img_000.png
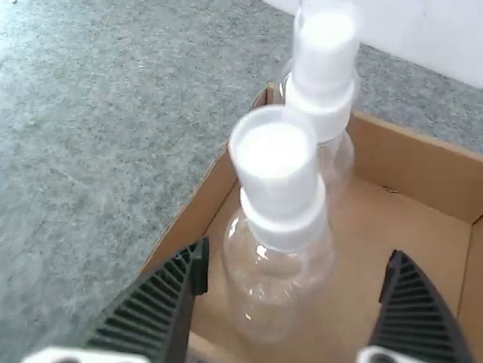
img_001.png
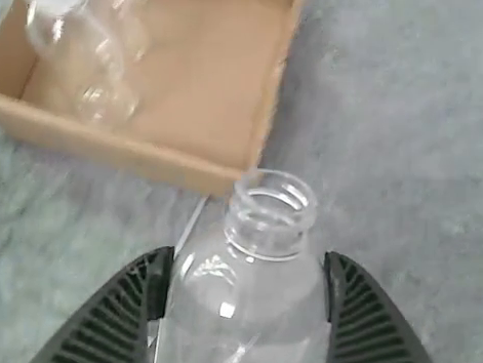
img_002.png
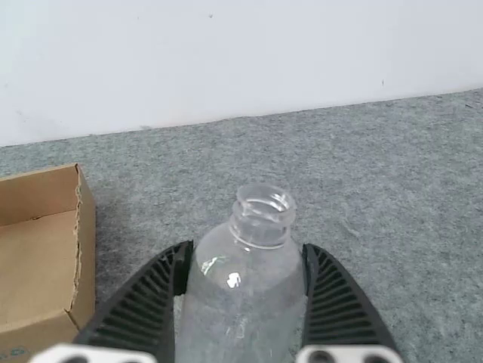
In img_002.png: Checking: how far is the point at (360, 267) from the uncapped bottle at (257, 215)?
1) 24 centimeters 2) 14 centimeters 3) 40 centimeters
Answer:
1) 24 centimeters
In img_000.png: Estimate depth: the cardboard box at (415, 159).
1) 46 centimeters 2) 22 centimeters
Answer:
2) 22 centimeters
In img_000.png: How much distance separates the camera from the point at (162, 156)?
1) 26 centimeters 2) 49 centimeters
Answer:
1) 26 centimeters
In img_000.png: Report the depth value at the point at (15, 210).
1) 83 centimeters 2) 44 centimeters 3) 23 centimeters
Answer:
3) 23 centimeters
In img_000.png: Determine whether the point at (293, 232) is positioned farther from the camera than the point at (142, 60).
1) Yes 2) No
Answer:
2) No
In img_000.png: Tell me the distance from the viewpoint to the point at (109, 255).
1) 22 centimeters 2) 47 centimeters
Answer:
1) 22 centimeters
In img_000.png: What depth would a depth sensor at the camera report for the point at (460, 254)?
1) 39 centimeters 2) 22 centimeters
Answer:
2) 22 centimeters
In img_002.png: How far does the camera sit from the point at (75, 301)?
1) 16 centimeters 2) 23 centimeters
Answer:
2) 23 centimeters
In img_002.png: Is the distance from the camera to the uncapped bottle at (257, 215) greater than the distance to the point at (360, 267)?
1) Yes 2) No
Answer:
2) No
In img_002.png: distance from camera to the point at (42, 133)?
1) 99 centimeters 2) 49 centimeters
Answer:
2) 49 centimeters
